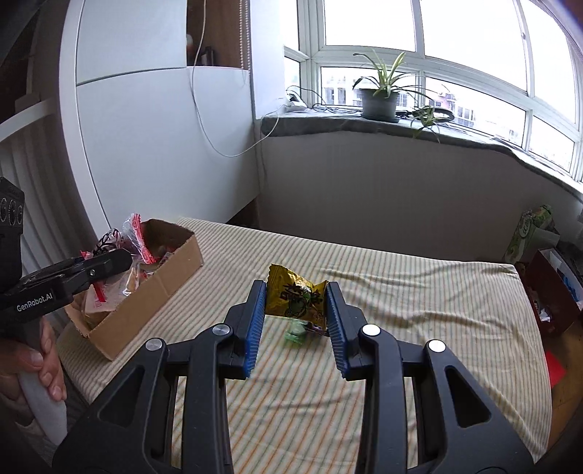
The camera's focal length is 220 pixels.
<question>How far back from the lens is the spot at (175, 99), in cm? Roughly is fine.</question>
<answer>I'd say 43 cm.</answer>
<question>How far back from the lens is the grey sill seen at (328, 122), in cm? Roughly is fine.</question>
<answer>I'd say 68 cm.</answer>
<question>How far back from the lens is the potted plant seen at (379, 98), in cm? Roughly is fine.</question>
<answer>I'd say 63 cm.</answer>
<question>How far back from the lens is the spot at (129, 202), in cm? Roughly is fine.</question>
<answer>I'd say 39 cm.</answer>
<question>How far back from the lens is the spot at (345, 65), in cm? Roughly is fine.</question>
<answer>I'd say 111 cm.</answer>
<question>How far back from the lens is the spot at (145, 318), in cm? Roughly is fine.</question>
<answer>I'd say 26 cm.</answer>
